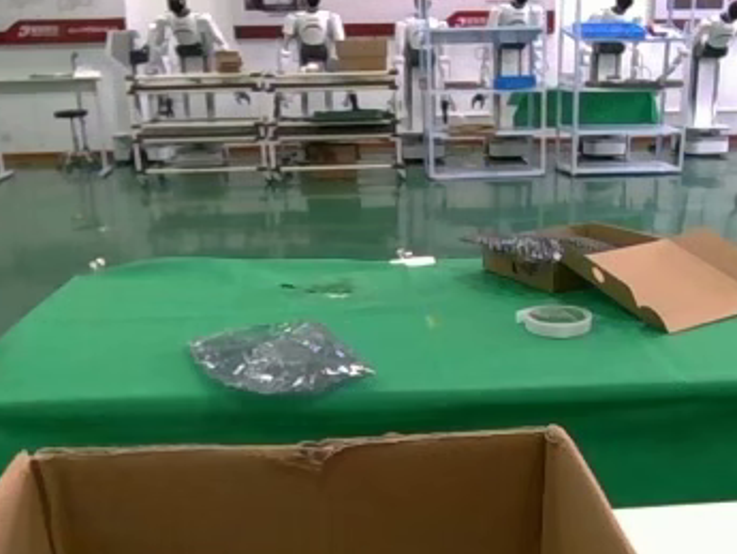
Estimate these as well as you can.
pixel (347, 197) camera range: 597cm.
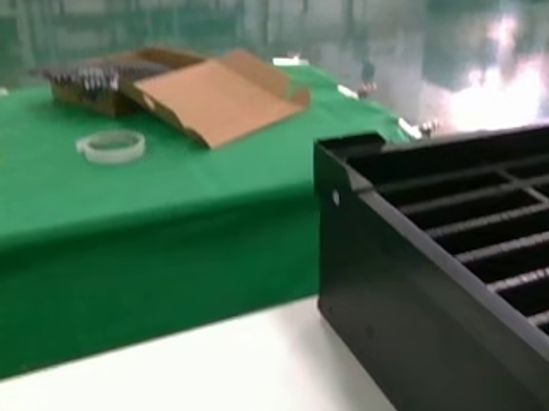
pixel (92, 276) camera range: 83cm.
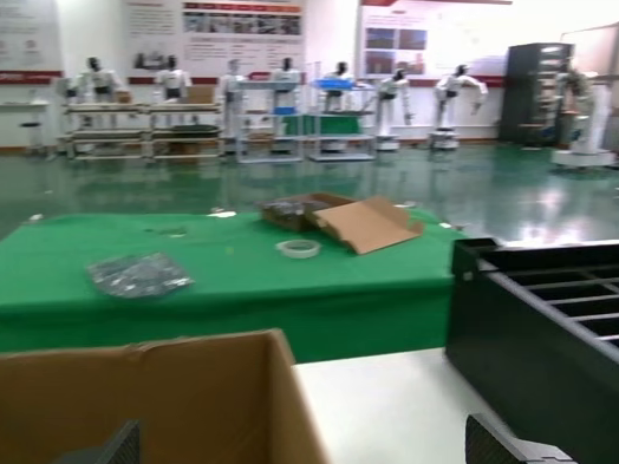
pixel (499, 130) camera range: 808cm.
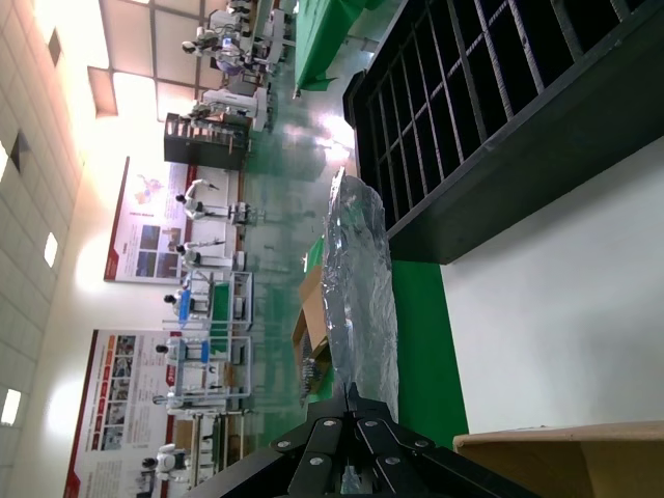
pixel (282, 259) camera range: 509cm.
